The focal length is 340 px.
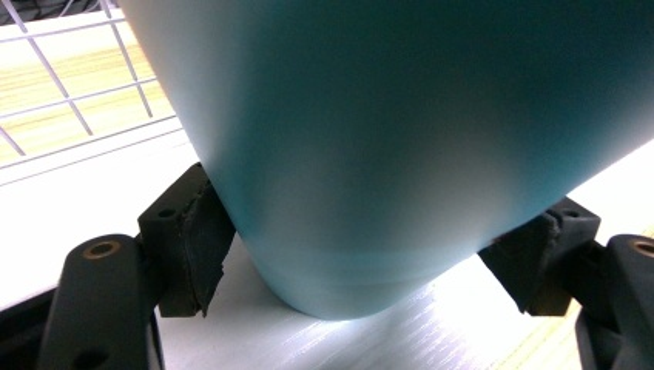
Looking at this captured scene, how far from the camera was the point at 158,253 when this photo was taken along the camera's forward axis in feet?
0.235

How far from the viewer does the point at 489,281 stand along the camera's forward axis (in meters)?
0.119

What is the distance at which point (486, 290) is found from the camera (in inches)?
4.60

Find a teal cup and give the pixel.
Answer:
(401, 139)

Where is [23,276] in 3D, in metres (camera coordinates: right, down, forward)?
(-0.100, 0.030, 0.110)

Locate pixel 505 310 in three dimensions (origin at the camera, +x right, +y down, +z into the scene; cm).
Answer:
(6.1, 4.3, 11.3)

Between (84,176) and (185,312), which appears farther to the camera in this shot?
(84,176)

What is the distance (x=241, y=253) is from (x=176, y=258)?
48mm

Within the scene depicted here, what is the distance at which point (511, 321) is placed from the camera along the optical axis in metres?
0.111

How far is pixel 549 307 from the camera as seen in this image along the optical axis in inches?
3.03

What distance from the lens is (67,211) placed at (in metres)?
0.126

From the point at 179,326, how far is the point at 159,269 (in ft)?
0.136

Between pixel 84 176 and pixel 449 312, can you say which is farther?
pixel 84 176

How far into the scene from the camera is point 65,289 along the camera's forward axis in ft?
0.188

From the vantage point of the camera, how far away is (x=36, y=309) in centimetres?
9.8

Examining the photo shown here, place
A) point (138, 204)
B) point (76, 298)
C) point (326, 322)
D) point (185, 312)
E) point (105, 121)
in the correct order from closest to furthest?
point (76, 298), point (185, 312), point (326, 322), point (138, 204), point (105, 121)

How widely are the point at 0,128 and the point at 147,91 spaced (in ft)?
0.232
